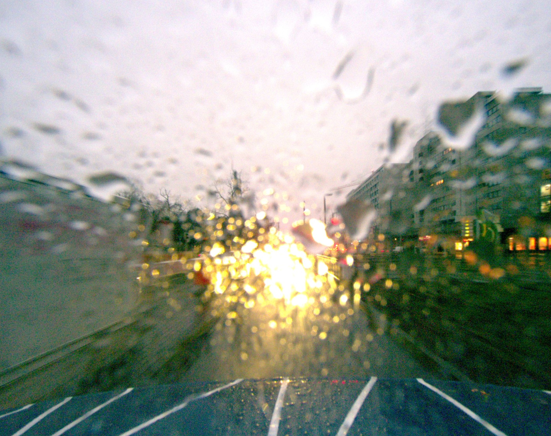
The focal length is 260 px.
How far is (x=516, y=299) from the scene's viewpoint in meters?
7.72

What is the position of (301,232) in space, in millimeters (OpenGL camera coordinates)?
(6296, -3578, -63726)

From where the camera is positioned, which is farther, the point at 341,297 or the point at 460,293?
the point at 460,293

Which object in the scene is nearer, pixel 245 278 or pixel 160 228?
pixel 160 228

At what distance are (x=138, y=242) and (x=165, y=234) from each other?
0.60 metres

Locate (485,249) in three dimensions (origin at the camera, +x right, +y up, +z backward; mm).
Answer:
(37166, -5545, -44209)

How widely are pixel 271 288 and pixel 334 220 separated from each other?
1885cm

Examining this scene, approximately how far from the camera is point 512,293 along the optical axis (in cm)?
868

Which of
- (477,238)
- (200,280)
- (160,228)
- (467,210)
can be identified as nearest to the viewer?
(160,228)

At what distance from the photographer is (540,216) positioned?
36.9 m

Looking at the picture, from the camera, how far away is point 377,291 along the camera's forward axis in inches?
349

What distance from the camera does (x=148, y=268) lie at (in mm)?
4896

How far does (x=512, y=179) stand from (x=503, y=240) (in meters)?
16.9

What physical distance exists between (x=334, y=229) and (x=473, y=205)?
187ft

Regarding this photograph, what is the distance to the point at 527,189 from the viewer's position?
183 feet

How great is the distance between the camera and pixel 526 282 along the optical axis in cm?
1106

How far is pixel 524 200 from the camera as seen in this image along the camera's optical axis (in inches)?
2184

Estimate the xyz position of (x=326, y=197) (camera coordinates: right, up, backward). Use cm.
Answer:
(304, 117, -1549)

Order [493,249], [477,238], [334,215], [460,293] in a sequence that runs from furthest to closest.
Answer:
[477,238] > [493,249] > [334,215] > [460,293]

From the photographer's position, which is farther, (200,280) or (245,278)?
(245,278)

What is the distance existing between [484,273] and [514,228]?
34.2 m

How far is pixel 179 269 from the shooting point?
6.24m

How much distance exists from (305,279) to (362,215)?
6708 cm
